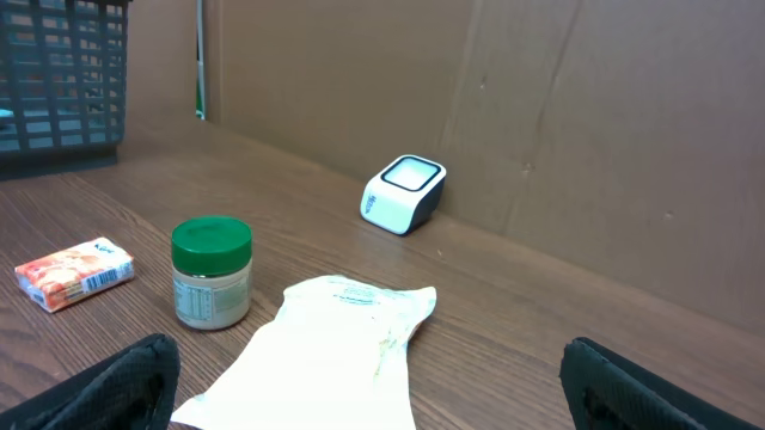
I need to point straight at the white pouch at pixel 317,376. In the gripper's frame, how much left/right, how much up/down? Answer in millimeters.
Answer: 47mm left / 160mm down.
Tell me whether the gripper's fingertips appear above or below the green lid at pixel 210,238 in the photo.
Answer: Below.
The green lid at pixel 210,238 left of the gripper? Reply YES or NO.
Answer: YES
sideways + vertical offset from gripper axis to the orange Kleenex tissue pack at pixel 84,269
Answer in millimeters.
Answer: 275mm left / 124mm down.
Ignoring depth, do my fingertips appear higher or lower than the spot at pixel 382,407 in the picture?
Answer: Higher.
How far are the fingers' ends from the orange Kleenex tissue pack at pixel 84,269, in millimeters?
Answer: roughly 379mm
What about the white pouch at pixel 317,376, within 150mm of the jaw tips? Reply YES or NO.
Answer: NO
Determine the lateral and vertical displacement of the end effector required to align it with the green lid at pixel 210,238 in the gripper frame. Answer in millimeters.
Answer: 144mm left / 84mm down.
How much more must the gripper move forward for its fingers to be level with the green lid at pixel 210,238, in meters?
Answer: Roughly 0.217m.
